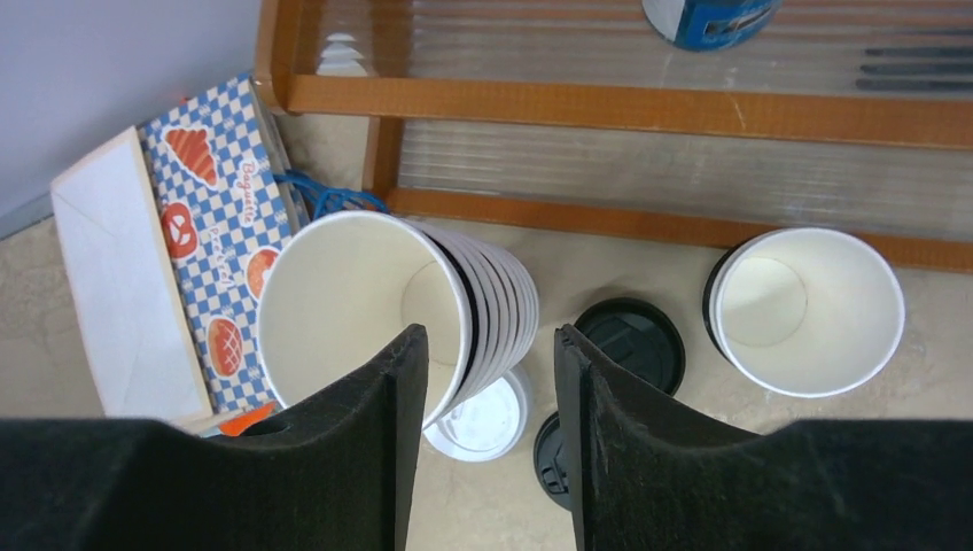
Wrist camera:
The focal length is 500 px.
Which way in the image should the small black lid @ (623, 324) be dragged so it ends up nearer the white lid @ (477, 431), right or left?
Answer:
left
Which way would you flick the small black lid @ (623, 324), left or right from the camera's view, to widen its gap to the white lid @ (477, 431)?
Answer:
right
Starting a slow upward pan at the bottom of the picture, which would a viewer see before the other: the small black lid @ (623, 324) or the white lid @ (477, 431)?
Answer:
the white lid
